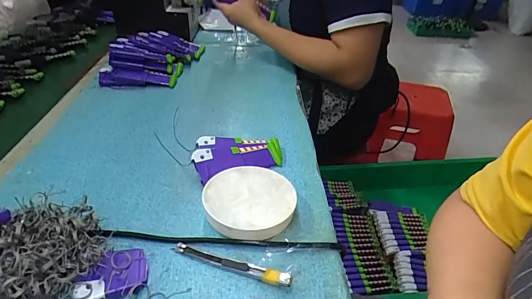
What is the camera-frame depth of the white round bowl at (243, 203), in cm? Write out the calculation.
Opposite edges: (201, 203), (297, 203)
Actual span across the line of sight ≈ 11.3 cm
Span in the image = 297 - 201 = 96 px
Focal length ≈ 340 px
Distance = focal length * actual span / span in the image = 340 * 11.3 / 96 = 40.0 cm
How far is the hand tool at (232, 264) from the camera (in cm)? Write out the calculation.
Opposite edges: (174, 249), (291, 281)
Actual span across the line of sight ≈ 12.2 cm
Span in the image = sqrt((291 - 174)^2 + (281 - 249)^2) = 121 px
Distance = focal length * actual span / span in the image = 340 * 12.2 / 121 = 34.3 cm
